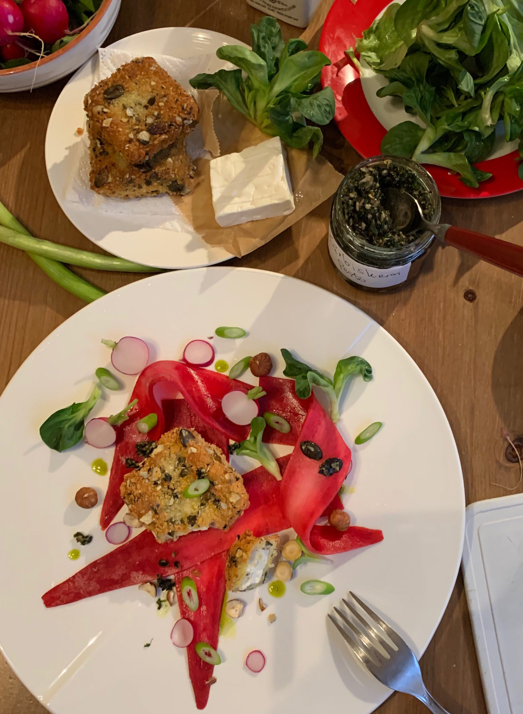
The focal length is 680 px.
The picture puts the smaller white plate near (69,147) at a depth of 18 in.
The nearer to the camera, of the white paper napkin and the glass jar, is the glass jar.
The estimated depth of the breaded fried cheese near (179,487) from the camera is 17 in.
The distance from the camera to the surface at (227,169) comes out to 17 in.
